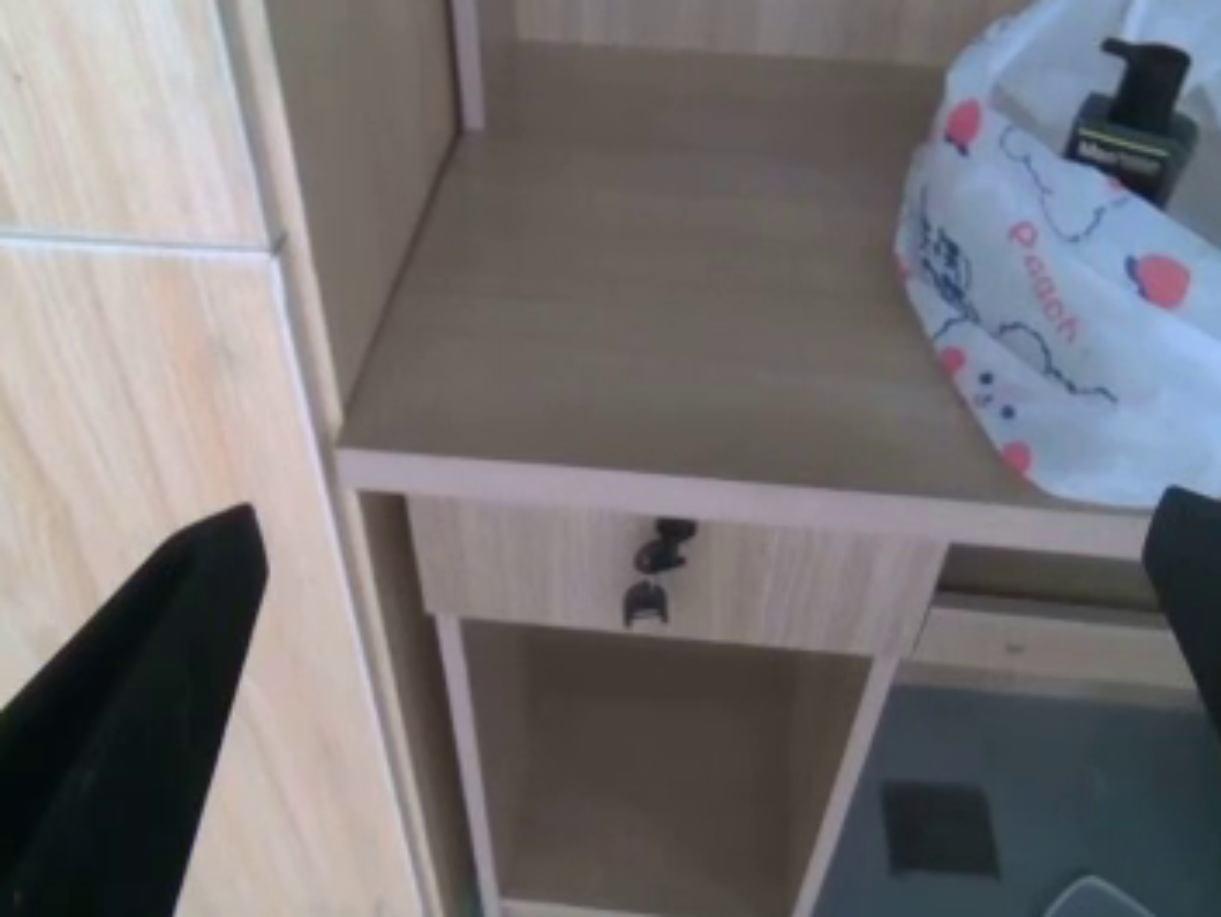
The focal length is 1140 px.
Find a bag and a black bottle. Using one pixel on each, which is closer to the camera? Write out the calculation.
Bag: at (1160, 337), depth ≈ 49.0 cm
Black bottle: at (1129, 133), depth ≈ 57.0 cm
Depths: 49.0 < 57.0
Closer to the camera: bag
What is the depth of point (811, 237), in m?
0.66
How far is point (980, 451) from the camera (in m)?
0.55
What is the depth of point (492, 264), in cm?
63.3
